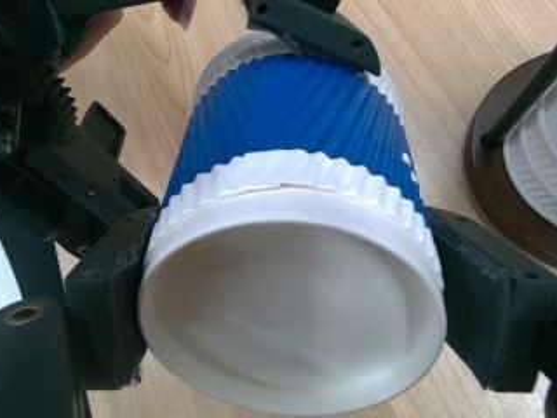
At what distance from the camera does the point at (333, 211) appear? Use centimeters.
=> approx. 5.5 cm
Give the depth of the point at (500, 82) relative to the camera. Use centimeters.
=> approx. 18.4 cm
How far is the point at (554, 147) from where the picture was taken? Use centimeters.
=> approx. 13.8 cm
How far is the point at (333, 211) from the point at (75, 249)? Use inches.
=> approx. 4.6 in
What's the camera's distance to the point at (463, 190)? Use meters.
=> approx. 0.183 m
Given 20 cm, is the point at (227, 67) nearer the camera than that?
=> yes
